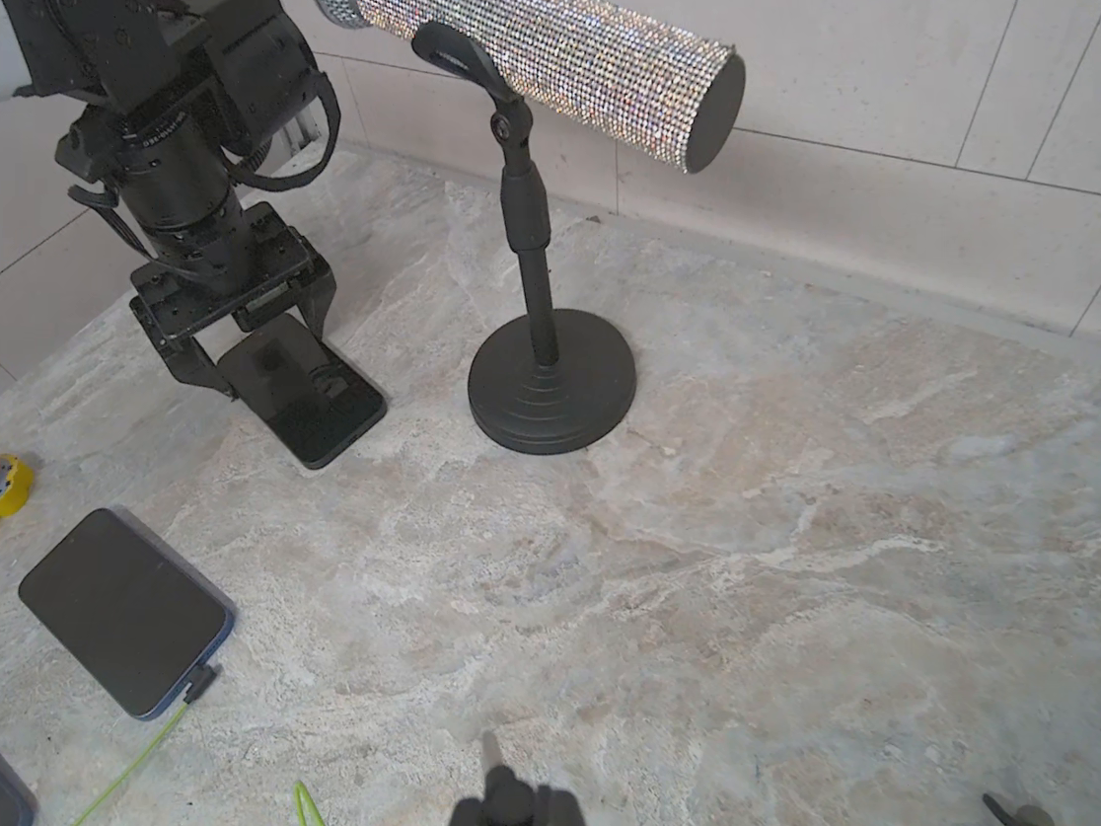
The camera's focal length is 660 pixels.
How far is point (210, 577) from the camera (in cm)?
42.2
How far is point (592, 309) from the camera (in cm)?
50.1
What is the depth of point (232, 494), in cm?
45.8
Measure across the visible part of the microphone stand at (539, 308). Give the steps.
True size ≈ 20.7 cm
Edge pixels: (503, 78), (563, 452)
Apparent size = √((563 − 503)² + (452 − 78)²) = 379 px
